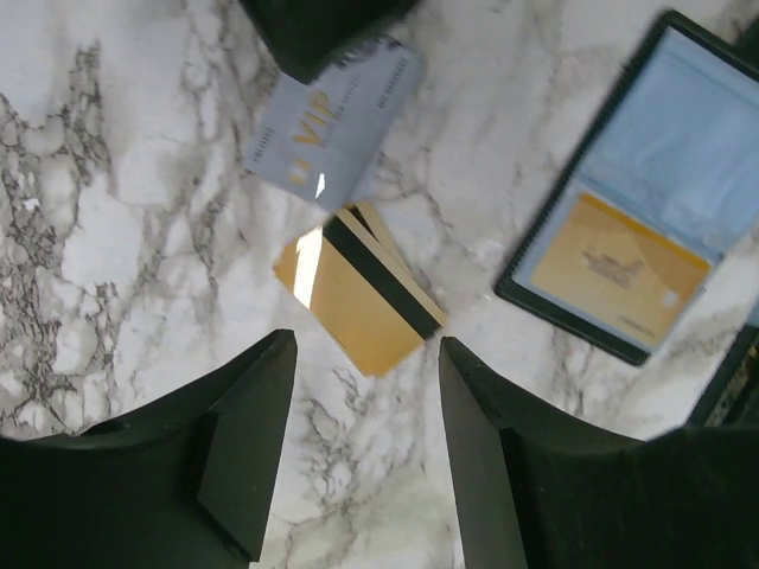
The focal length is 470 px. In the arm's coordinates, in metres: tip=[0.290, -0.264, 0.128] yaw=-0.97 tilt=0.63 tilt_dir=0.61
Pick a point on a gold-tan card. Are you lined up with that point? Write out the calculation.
Gold-tan card: pixel (607, 263)
Going straight down, the gripper lands at: (372, 278)
Offset right in the image ≈ 0.127 m
Offset up in the image ≈ 0.008 m
Image right, in the arm's axes = (cos(yaw), sin(yaw)) = (cos(-0.97), sin(-0.97)) = (0.565, -0.825)
Image up, in the arm's axes = (-sin(yaw), cos(yaw)) = (0.825, 0.565)
Move = offset right × image right + offset up × image up = 0.127 × (0.565, -0.825) + 0.008 × (0.825, 0.565) = (0.078, -0.100) m
Target = tip + move = (0.290, -0.264) + (0.078, -0.100) = (0.368, -0.364) m
Length of the move = √(0.078² + (-0.100)²) = 0.127 m
Lined up (within 0.02 m)? 0.127 ≥ 0.02, so no
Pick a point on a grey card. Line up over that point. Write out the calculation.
Grey card: pixel (320, 135)
Going straight down, the gripper lands at: (372, 278)
Offset right in the image ≈ -0.025 m
Offset up in the image ≈ 0.073 m
Image right, in the arm's axes = (cos(yaw), sin(yaw)) = (cos(-0.97), sin(-0.97)) = (0.565, -0.825)
Image up, in the arm's axes = (-sin(yaw), cos(yaw)) = (0.825, 0.565)
Move = offset right × image right + offset up × image up = -0.025 × (0.565, -0.825) + 0.073 × (0.825, 0.565) = (0.046, 0.062) m
Target = tip + move = (0.290, -0.264) + (0.046, 0.062) = (0.336, -0.202) m
Length of the move = √(0.046² + 0.062²) = 0.077 m
Already lined up (within 0.02 m)? 0.077 ≥ 0.02, so no
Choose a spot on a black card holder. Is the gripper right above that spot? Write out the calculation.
Black card holder: pixel (506, 287)
Going straight down, the gripper lands at: (372, 278)
Offset right in the image ≈ 0.074 m
Offset up in the image ≈ -0.006 m
Image right, in the arm's axes = (cos(yaw), sin(yaw)) = (cos(-0.97), sin(-0.97)) = (0.565, -0.825)
Image up, in the arm's axes = (-sin(yaw), cos(yaw)) = (0.825, 0.565)
Move = offset right × image right + offset up × image up = 0.074 × (0.565, -0.825) + (-0.006) × (0.825, 0.565) = (0.037, -0.064) m
Target = tip + move = (0.290, -0.264) + (0.037, -0.064) = (0.327, -0.328) m
Length of the move = √(0.037² + (-0.064)²) = 0.074 m
Lined up (within 0.02 m)? 0.074 ≥ 0.02, so no
